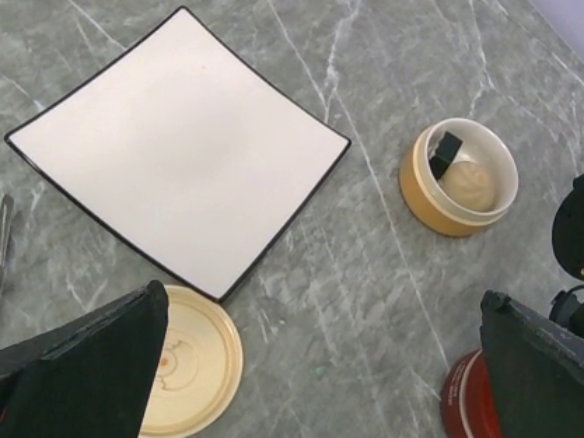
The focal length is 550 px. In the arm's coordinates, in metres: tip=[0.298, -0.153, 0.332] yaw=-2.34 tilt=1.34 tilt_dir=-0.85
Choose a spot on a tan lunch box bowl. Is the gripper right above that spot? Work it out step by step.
Tan lunch box bowl: at (458, 177)
Spot straight below the gripper: (197, 421)
Offset right in the image ~ 0.223 m
Offset up in the image ~ 0.245 m
Image right, in the arm's axes = (cos(yaw), sin(yaw)) = (cos(-2.34), sin(-2.34)) = (-0.696, -0.718)
Image up, in the arm's axes = (-sin(yaw), cos(yaw)) = (0.718, -0.696)
Move = offset right * image right + offset up * image up = 0.223 * (-0.696, -0.718) + 0.245 * (0.718, -0.696) = (0.021, -0.331) m
New position = tip + move = (0.298, -0.153) + (0.021, -0.331) = (0.319, -0.484) m
Length of the move = sqrt(0.021**2 + (-0.331)**2) = 0.332 m
Lined up (within 0.02 m)? 0.332 >= 0.02, so no
